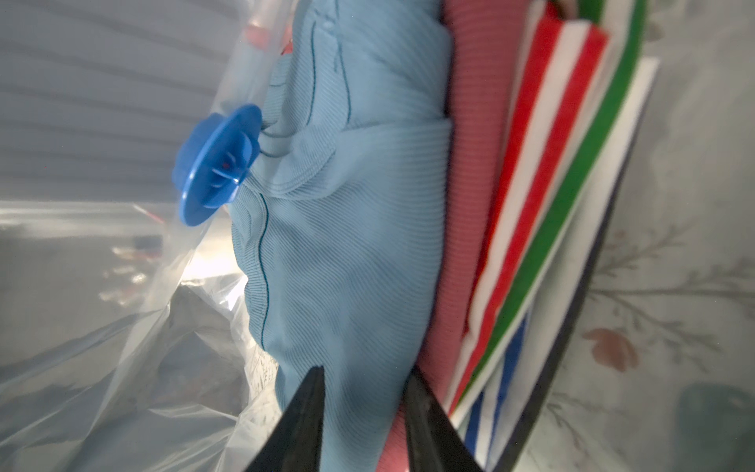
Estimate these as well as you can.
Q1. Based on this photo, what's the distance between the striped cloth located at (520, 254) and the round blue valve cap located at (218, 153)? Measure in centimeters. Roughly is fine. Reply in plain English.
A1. distance from the striped cloth located at (520, 254) to the round blue valve cap located at (218, 153) is roughly 11 cm

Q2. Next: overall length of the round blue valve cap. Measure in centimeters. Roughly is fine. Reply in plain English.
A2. Physically, the round blue valve cap is about 5 cm in length.

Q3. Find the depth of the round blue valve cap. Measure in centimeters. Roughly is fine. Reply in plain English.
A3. The z-distance from the camera to the round blue valve cap is 10 cm.

